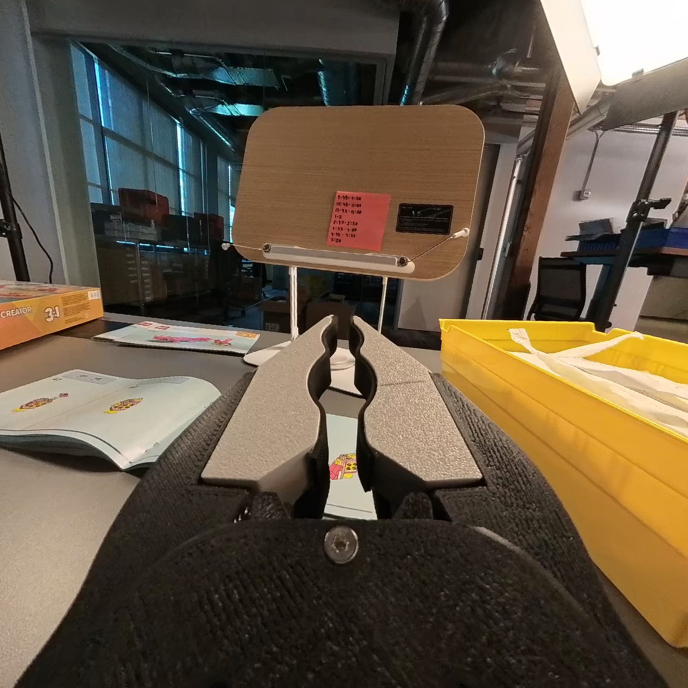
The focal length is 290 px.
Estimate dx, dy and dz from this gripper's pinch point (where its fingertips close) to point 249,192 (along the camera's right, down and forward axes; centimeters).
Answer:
(-14.3, -21.6, 28.4)

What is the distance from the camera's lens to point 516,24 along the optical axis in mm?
2392

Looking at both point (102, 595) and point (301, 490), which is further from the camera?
point (301, 490)

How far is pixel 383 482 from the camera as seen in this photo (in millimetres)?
71

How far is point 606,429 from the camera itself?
15.6cm

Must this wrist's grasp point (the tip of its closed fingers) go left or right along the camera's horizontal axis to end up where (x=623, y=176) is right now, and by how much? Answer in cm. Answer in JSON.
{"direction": "right", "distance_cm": 391.7}

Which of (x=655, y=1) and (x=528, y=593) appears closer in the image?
(x=528, y=593)

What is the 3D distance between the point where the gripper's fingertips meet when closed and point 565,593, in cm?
12.5

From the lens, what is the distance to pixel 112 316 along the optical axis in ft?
2.008

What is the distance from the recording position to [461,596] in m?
0.044

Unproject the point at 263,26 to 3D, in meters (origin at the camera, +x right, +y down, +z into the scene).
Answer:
(-0.625, -2.456, 2.231)

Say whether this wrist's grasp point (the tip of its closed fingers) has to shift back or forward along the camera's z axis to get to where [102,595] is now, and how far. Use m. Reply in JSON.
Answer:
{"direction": "back", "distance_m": 0.106}

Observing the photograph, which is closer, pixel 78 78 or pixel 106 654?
pixel 106 654

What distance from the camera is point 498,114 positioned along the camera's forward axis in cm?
336.2

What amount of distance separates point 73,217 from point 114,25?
1610 millimetres

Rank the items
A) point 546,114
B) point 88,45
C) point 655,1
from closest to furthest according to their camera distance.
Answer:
point 655,1 → point 546,114 → point 88,45

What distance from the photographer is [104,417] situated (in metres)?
0.233

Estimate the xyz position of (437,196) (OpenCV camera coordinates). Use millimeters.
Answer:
(124, -196, 383)

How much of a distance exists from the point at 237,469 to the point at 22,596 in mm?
160

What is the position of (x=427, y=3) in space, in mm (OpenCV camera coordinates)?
(590, -2398, 2034)

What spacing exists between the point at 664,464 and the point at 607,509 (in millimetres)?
49

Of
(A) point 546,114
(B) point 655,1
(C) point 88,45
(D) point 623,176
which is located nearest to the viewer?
(B) point 655,1

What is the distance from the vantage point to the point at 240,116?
4291 millimetres

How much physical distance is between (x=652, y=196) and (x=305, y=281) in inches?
201.50

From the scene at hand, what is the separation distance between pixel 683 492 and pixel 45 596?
0.284 meters

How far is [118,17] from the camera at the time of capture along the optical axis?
2273 millimetres

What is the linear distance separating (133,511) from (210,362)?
1.275ft
